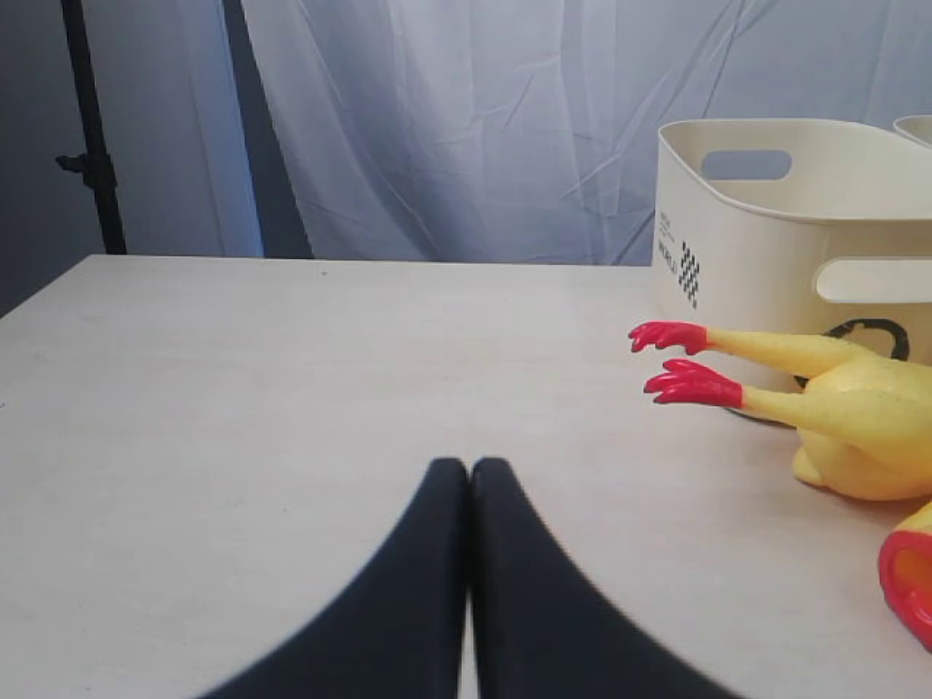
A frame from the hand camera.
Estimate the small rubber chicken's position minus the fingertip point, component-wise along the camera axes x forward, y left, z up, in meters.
(0.233, -0.191, -0.016)

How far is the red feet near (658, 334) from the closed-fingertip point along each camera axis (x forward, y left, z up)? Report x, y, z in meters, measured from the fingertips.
(0.272, -0.104, 0.022)

